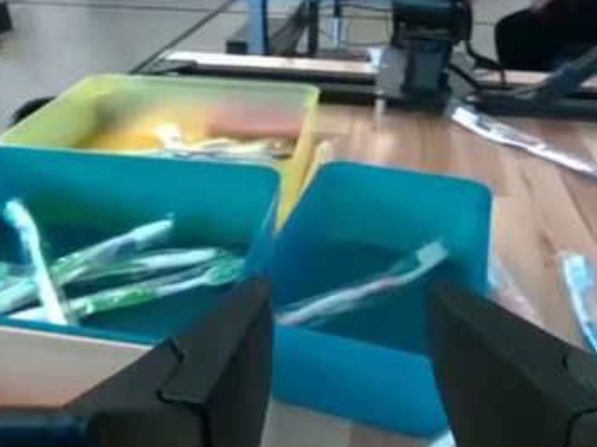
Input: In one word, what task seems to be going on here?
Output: Sorting
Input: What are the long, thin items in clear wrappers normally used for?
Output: They are toothbrushes, normally used for cleaning teeth.
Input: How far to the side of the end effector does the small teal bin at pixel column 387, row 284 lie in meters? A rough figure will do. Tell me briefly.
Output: Probably 0.05 metres right.
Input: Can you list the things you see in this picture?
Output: I can see wrapped toothbrushes, two teal bins, a yellow bin, a wooden tabletop, black gripper fingers and some dark equipment at the back.
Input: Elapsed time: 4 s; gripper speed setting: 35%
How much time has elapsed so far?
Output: So far, 4 seconds have elapsed.
